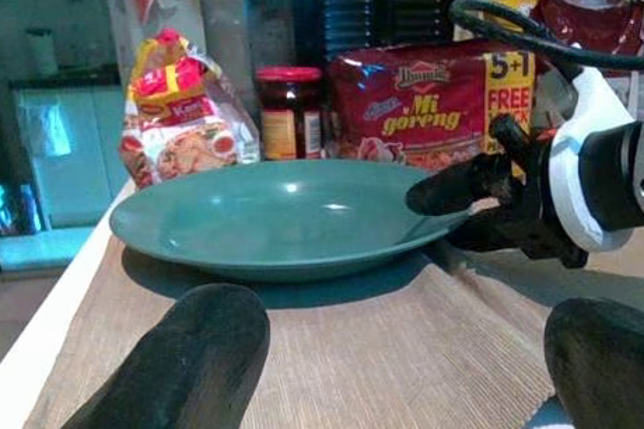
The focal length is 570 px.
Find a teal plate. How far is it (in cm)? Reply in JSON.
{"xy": [293, 220], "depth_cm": 42.0}
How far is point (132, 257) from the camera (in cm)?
35.7
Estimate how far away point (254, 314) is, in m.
0.098
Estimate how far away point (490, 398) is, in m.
0.203
